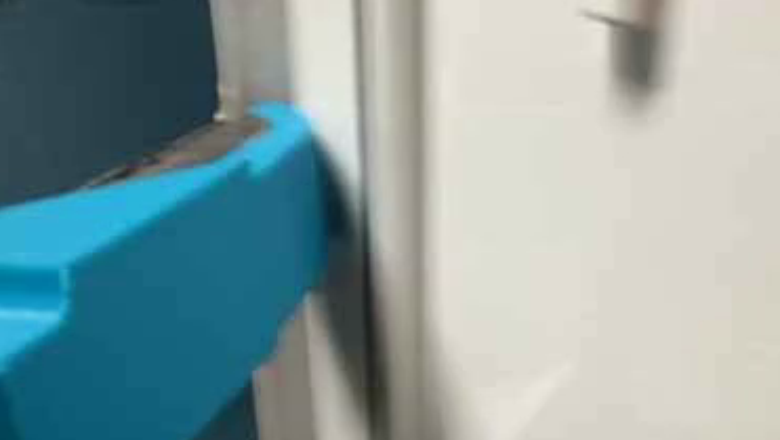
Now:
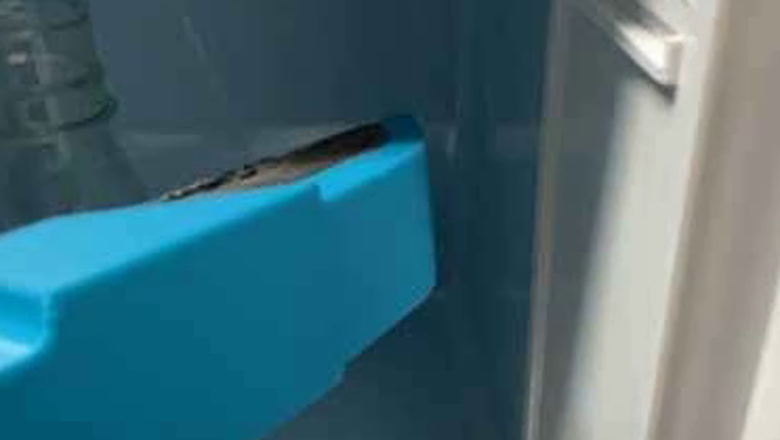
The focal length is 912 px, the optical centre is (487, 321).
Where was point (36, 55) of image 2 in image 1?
out of view
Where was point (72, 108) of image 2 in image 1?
out of view
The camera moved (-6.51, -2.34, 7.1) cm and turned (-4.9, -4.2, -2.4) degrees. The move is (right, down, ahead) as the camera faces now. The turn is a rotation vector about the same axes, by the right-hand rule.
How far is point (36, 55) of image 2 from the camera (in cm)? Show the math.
In image 1: out of view, so can't triangulate
Estimated depth ~ 22.9 cm
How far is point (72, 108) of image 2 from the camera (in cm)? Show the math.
In image 1: out of view, so can't triangulate
Estimated depth ~ 23.6 cm
